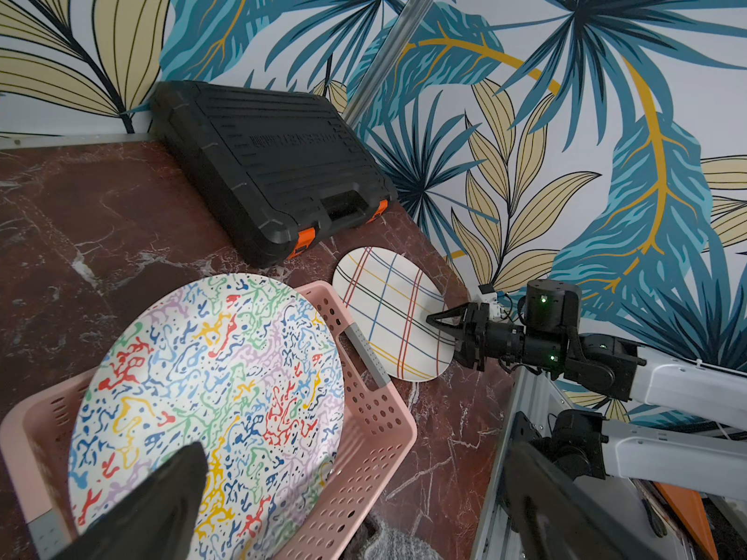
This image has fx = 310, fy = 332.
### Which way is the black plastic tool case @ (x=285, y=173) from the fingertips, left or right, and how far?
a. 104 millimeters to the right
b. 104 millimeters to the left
b

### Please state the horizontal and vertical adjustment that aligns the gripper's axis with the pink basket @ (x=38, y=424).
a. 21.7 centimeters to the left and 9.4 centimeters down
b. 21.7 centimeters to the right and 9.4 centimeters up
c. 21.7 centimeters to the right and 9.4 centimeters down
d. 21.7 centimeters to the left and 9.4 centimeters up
a

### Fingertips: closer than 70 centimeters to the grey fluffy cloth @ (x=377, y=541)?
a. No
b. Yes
b

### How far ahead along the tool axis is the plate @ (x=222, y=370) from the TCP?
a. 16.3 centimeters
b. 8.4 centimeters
a

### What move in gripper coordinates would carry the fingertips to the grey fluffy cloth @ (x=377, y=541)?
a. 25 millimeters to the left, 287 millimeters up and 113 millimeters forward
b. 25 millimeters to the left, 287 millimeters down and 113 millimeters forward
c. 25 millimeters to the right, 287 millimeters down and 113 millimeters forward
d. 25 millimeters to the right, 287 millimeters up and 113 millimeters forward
c

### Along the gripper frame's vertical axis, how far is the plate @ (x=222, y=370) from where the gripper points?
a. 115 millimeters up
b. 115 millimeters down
b

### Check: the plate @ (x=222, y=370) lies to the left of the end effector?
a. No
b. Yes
b

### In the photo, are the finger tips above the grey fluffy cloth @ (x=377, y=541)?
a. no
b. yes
b

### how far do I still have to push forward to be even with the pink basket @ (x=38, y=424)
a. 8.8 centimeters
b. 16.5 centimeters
a

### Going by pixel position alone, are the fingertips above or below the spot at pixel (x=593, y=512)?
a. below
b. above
b

